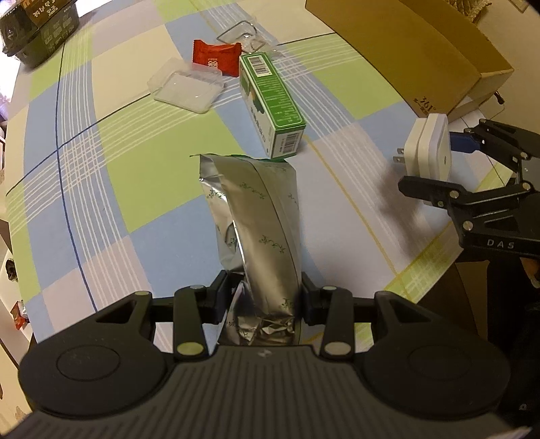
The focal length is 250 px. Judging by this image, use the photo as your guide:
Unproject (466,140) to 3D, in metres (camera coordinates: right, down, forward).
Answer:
(0.179, -0.067, 0.163)

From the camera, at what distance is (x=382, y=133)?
0.28 meters

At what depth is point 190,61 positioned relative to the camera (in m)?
0.30

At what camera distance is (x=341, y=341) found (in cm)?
6.2

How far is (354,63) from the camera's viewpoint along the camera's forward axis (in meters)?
0.32

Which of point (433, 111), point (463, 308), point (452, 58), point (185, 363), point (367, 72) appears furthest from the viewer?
point (463, 308)

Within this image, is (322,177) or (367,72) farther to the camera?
(367,72)

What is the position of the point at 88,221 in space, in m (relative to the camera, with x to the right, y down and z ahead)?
(-0.195, 0.006, 0.230)

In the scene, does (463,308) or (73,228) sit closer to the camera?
(73,228)

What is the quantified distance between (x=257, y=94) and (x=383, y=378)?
0.24 m

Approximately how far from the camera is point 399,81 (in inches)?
11.53

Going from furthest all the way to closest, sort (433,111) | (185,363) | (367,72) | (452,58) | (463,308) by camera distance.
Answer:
(463,308) > (367,72) > (433,111) > (452,58) > (185,363)

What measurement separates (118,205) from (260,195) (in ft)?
0.63

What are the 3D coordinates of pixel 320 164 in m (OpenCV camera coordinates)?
(0.061, -0.055, 0.264)

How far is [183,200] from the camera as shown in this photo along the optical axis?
0.799ft

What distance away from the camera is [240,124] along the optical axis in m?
0.27

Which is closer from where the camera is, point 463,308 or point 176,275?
point 176,275

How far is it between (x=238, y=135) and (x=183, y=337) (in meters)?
0.24

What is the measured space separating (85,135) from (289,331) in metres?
0.33

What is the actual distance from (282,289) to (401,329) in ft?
0.19

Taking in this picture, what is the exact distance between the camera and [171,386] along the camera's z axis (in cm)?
4.5

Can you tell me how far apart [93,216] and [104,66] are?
0.861 feet

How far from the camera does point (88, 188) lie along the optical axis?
0.790ft
